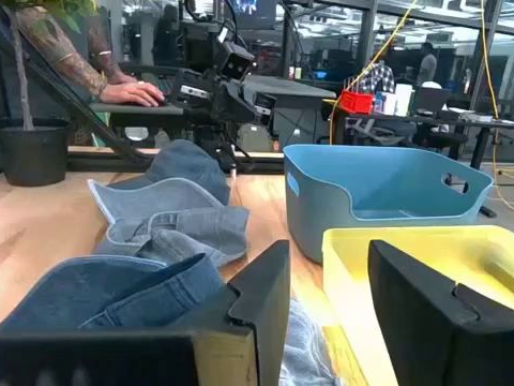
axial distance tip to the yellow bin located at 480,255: 30.6 cm
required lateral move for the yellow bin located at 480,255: right
